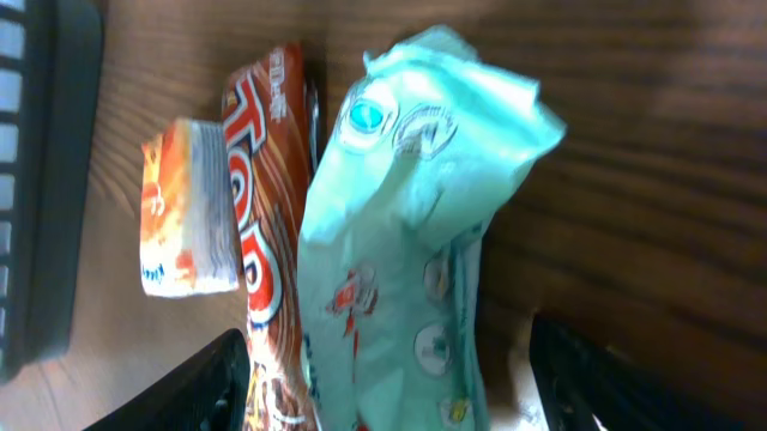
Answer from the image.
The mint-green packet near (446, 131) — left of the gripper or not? No
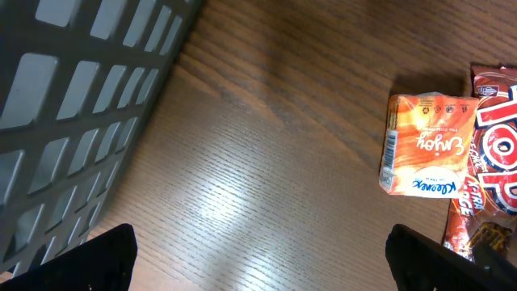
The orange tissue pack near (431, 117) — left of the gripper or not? No
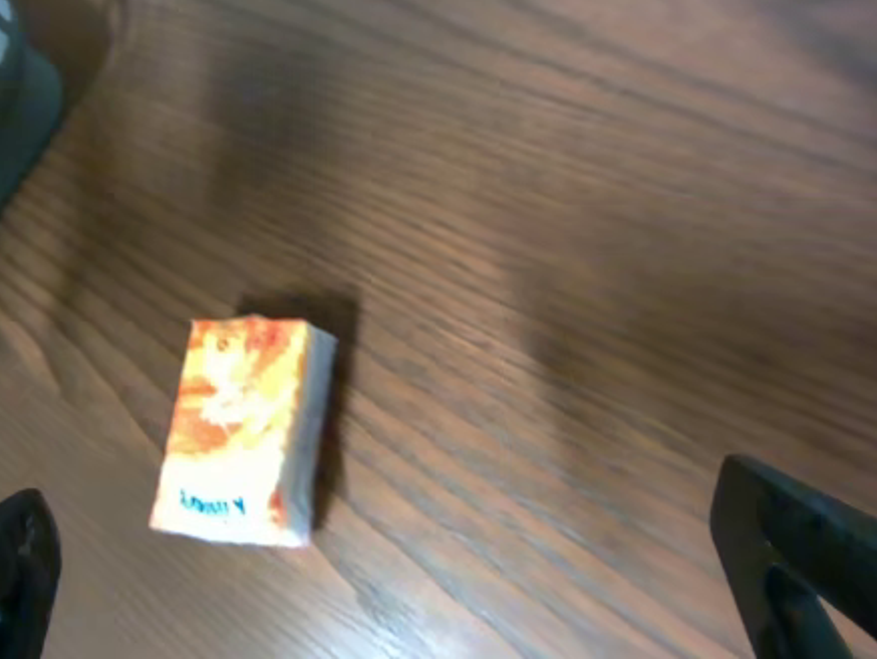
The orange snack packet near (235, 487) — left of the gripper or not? Yes
